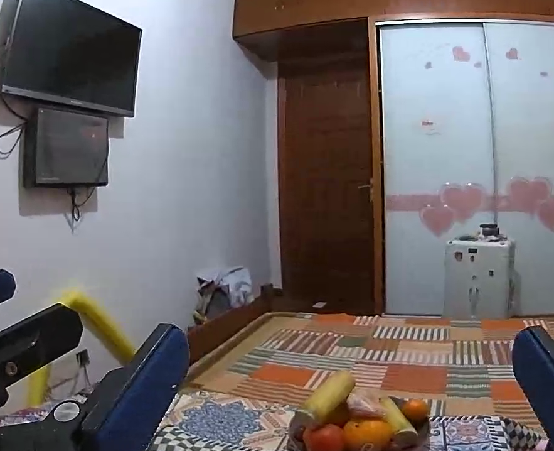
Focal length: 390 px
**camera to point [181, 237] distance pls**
2.17 m.

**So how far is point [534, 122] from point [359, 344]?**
1.73 m.

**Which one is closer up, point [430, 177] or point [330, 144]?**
Point [430, 177].

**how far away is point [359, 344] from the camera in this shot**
1.30 m.

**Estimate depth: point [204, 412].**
0.58 m.

